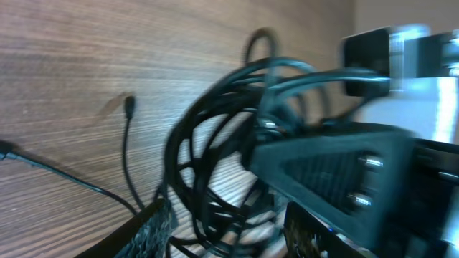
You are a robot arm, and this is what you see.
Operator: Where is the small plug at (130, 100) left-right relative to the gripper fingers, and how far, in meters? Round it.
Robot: The lateral move that lines the hand up with the small plug at (130, 100) is 0.09 m to the left.
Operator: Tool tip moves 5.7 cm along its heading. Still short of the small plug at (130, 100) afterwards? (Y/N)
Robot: Y
